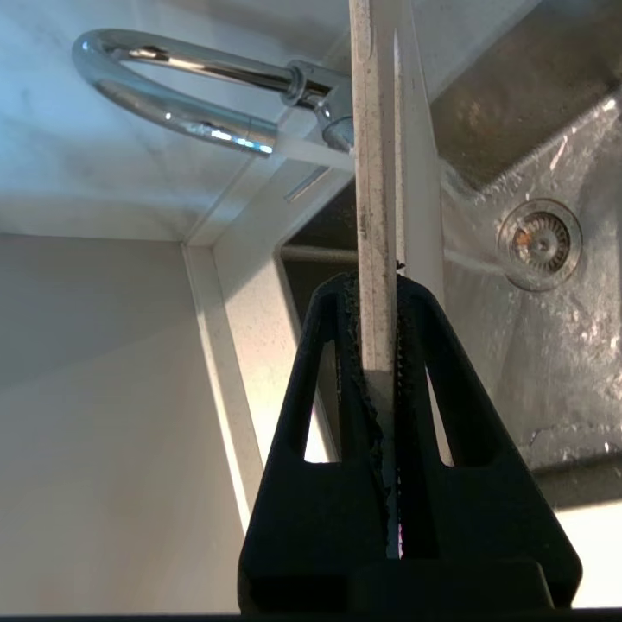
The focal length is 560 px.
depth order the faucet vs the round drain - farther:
the round drain
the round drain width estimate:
4.1 inches
